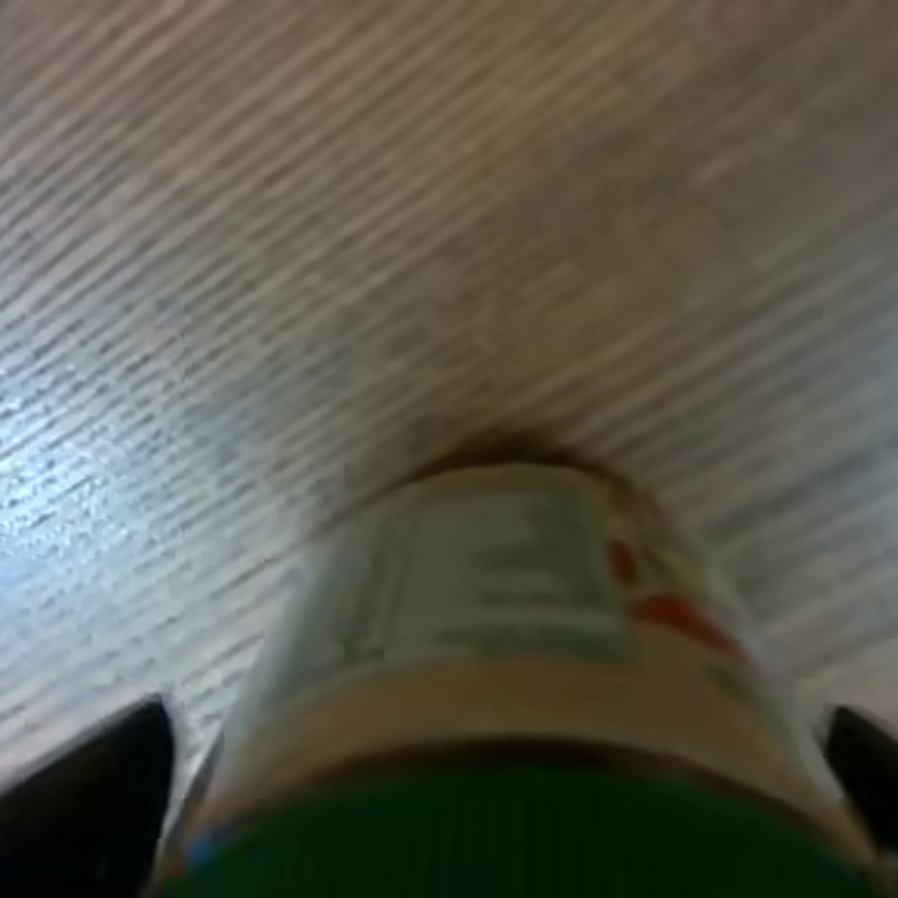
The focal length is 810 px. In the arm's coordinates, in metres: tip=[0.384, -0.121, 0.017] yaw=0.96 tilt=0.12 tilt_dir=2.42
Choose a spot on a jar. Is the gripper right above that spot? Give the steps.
Jar: pixel (505, 622)
Spot straight below the gripper: (493, 627)
Gap right in the image ≈ 0.001 m
Gap up in the image ≈ 0.024 m
Image right, in the arm's axes = (cos(yaw), sin(yaw)) = (cos(0.96), sin(0.96)) = (0.574, 0.819)
Image up, in the arm's axes = (-sin(yaw), cos(yaw)) = (-0.819, 0.574)
Move = gap right * image right + gap up * image up = 0.001 * (0.574, 0.819) + 0.024 * (-0.819, 0.574) = (-0.019, 0.015) m
New position = tip + move = (0.384, -0.121) + (-0.019, 0.015) = (0.365, -0.106) m
Distance to move = sqrt((-0.019)^2 + 0.015^2) = 0.024 m
Lined up (within 0.02 m)? 0.024 >= 0.02, so no
